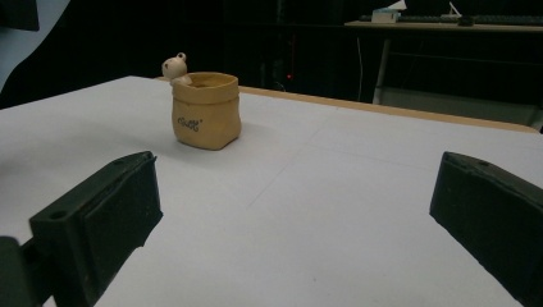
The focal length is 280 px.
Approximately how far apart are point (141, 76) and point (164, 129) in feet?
4.21

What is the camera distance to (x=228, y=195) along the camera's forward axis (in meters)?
0.26

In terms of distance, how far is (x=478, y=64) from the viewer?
1.43 meters

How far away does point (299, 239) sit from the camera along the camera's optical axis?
0.21m

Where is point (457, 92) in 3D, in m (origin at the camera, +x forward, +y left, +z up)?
(1.512, -1.023, 0.332)

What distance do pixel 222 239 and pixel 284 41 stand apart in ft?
6.66

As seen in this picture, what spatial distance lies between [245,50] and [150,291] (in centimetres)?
155.8

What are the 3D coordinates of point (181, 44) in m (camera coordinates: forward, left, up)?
(1.500, 0.485, 0.592)

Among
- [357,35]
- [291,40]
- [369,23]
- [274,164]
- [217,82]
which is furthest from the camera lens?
[291,40]

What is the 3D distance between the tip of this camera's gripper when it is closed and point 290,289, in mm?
97

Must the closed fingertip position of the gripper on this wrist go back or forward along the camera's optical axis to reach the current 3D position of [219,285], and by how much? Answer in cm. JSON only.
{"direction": "forward", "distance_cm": 6.2}

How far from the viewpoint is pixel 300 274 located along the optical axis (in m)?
0.18

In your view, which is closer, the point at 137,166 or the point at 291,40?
the point at 137,166

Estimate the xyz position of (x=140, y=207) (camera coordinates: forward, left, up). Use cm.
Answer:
(7.8, 3.7, -1.5)

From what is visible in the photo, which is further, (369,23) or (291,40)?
(291,40)

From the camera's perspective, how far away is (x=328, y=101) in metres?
0.55

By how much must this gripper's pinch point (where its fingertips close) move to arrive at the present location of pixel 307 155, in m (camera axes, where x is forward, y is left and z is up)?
(0.207, -0.034, 0.004)

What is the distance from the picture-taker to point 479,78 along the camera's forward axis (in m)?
1.44

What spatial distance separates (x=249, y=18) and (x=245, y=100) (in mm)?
1265

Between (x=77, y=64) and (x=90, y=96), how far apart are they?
872 millimetres

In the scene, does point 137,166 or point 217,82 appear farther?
point 217,82

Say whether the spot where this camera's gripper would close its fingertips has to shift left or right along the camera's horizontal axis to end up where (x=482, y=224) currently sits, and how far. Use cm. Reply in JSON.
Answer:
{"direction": "right", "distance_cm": 4.8}

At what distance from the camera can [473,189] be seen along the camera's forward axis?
7.6cm

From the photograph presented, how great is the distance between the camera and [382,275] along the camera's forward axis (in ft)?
0.58

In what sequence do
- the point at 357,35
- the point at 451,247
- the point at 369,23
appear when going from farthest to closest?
the point at 369,23 → the point at 357,35 → the point at 451,247

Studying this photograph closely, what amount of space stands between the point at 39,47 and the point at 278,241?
52.10 inches

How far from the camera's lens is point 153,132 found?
38.3 centimetres
